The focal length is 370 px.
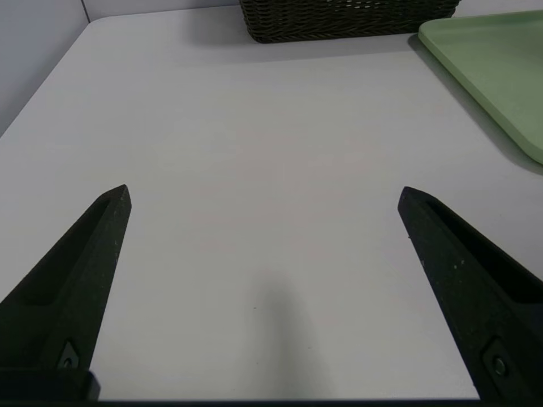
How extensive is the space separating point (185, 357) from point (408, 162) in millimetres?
206

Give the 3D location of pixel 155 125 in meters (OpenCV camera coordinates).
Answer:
(-0.107, -0.072, 0.327)

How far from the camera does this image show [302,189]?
10.32 inches

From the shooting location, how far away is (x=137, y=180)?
0.274m

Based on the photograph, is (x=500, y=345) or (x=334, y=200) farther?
(x=334, y=200)

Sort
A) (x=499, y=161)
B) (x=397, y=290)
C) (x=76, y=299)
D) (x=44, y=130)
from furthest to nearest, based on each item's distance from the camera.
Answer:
1. (x=44, y=130)
2. (x=499, y=161)
3. (x=397, y=290)
4. (x=76, y=299)

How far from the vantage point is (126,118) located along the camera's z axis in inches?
13.35

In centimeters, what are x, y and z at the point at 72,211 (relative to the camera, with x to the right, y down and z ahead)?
(-14.4, 0.6, 25.1)

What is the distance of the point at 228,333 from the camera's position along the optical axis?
0.187 m

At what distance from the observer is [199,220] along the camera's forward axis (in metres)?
0.244

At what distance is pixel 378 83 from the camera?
365 mm

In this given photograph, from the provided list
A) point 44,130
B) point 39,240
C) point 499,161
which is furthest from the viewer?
point 44,130

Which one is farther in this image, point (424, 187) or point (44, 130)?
point (44, 130)

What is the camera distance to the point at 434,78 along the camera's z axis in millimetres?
370

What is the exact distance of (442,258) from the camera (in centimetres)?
10.1

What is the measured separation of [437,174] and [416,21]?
0.855ft

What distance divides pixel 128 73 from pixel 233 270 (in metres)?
0.305

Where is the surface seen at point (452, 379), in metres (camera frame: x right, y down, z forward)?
(0.081, 0.079, 0.171)

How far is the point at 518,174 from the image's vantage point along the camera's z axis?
0.267m

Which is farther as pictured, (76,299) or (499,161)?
(499,161)

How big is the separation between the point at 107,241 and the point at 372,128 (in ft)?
0.861

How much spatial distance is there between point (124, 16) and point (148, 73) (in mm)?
229

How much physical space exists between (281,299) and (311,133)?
0.159m
